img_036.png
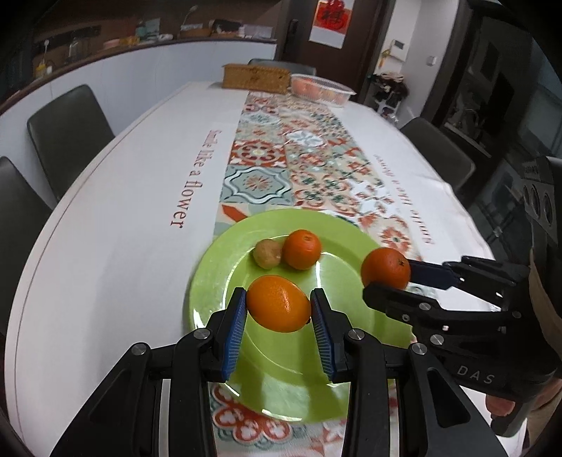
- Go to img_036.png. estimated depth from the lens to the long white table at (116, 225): 217 millimeters.
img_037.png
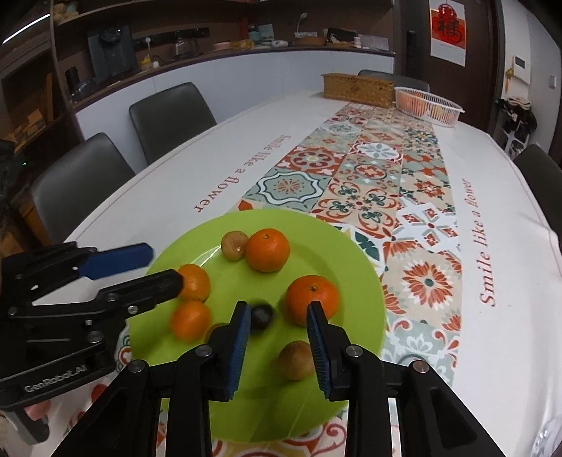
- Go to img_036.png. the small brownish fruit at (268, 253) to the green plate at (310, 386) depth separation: 57 millimeters.
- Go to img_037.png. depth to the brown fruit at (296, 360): 129 millimeters.
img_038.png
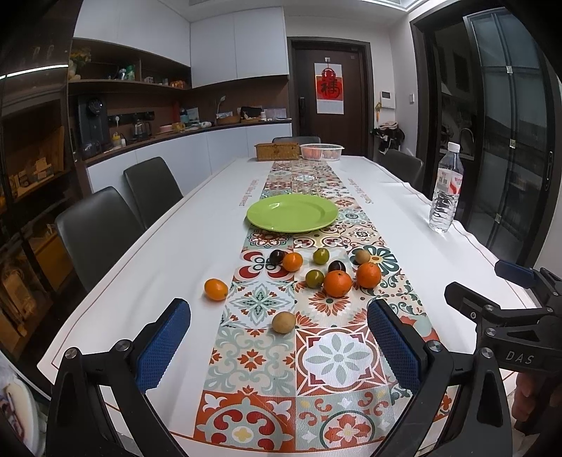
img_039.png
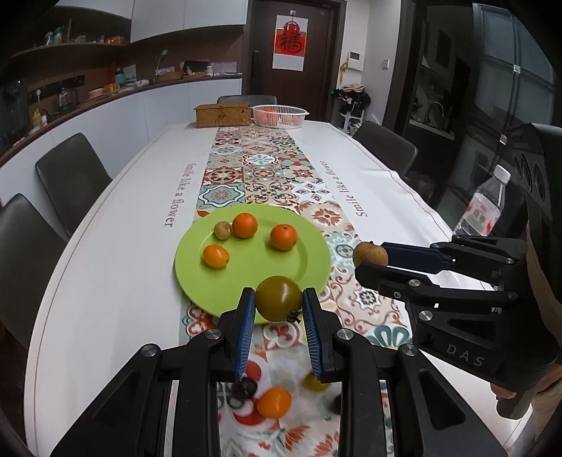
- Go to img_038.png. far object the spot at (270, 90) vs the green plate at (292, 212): The spot at (270, 90).
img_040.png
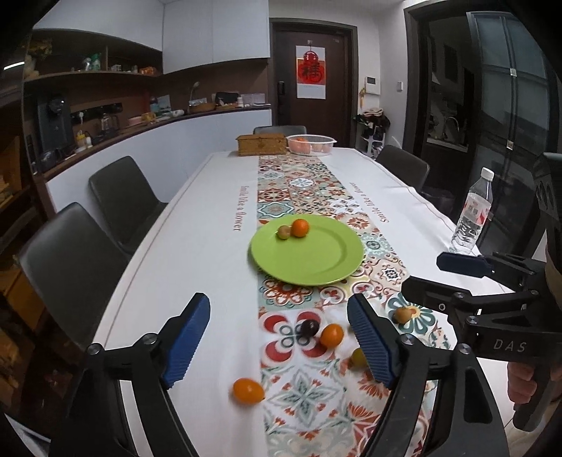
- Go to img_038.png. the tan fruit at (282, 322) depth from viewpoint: 240 millimeters.
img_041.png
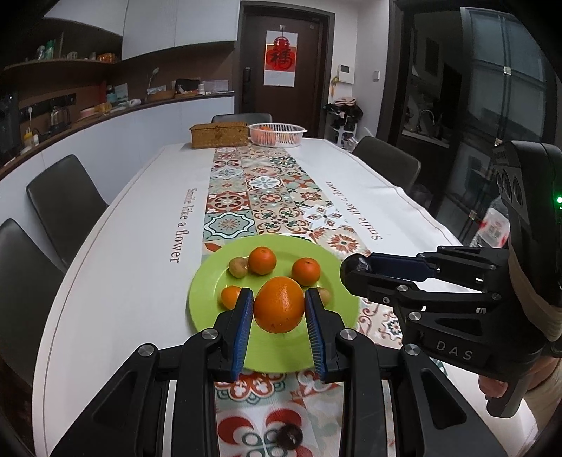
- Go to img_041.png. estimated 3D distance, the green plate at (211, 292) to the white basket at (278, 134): 757 millimeters.
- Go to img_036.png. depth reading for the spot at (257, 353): 158 millimeters.
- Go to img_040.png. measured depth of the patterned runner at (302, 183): 728 millimeters.
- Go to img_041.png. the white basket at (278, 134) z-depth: 823 millimeters.
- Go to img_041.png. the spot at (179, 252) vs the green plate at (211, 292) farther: The spot at (179, 252).
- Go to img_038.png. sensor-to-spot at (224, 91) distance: 1971 millimeters.
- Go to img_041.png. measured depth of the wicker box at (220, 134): 832 millimeters.
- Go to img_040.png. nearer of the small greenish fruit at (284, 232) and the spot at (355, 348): The spot at (355, 348).
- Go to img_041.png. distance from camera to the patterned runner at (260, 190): 530 millimeters.
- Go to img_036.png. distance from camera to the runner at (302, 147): 402 millimeters.
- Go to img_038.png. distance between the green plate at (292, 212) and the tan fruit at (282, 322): 342 millimeters.
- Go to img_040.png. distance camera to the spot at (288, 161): 947 millimeters.
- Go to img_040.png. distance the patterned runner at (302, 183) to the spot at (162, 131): 1354 millimeters.
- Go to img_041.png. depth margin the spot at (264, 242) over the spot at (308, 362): 150 millimeters.
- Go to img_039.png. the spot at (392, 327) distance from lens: 241 millimeters.
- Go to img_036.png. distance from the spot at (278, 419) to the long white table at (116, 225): 273 millimeters.
